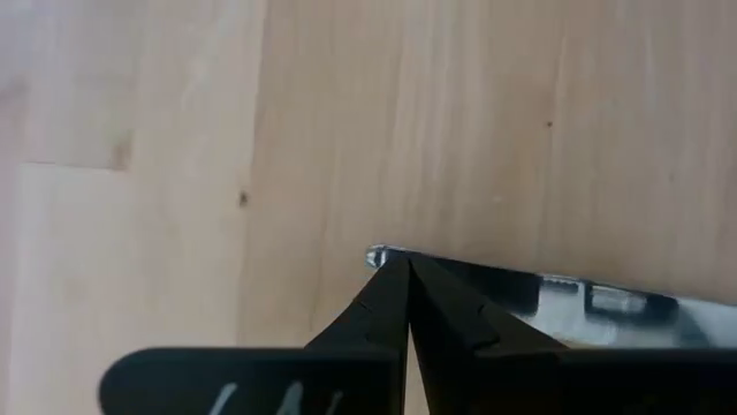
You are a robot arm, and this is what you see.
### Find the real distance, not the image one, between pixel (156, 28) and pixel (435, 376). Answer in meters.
About 0.149 meters

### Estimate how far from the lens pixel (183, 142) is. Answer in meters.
About 0.132 meters

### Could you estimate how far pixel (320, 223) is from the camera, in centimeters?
About 12.3 centimeters

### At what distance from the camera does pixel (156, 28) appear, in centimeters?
About 13.5 centimeters

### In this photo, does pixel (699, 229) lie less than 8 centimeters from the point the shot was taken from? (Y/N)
N

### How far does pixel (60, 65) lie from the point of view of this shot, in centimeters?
About 14.2 centimeters

